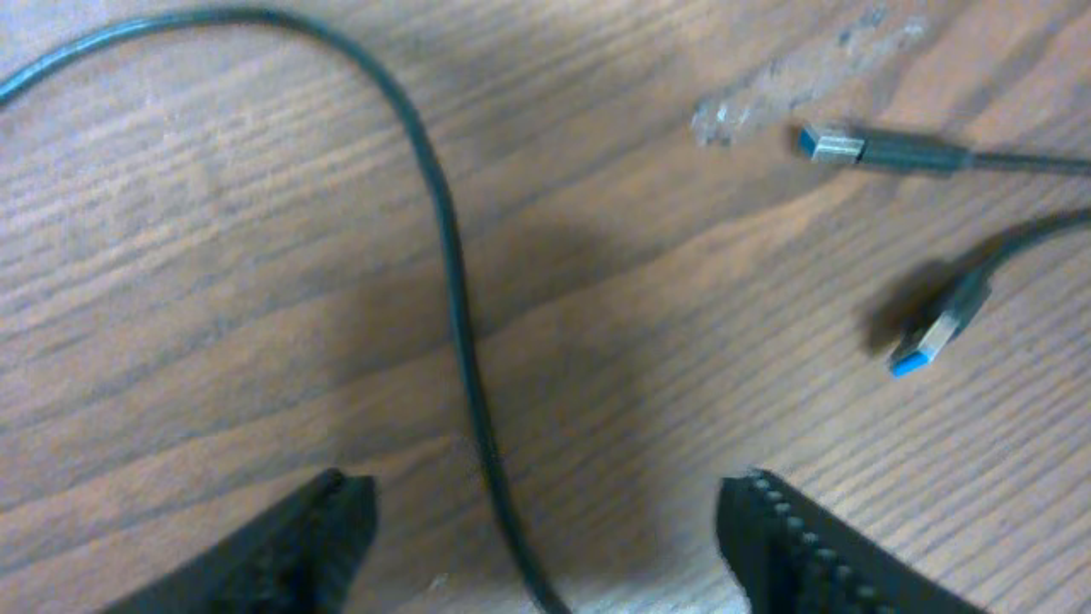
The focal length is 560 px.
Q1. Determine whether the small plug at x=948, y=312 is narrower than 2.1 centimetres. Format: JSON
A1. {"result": true}

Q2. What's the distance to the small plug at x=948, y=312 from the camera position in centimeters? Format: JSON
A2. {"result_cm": 13.4}

